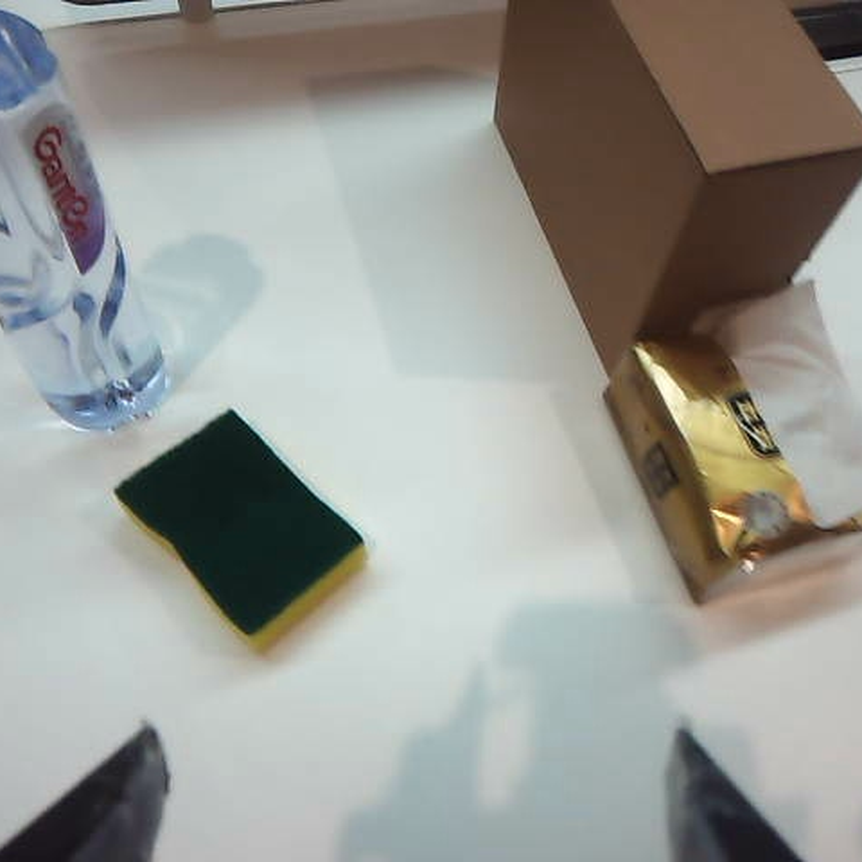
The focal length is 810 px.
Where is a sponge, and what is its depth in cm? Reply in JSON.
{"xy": [243, 525], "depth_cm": 39.2}
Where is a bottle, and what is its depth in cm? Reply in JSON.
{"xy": [33, 216], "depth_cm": 30.4}
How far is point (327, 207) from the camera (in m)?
0.530
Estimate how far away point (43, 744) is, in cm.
36.1
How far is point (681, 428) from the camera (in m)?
0.417
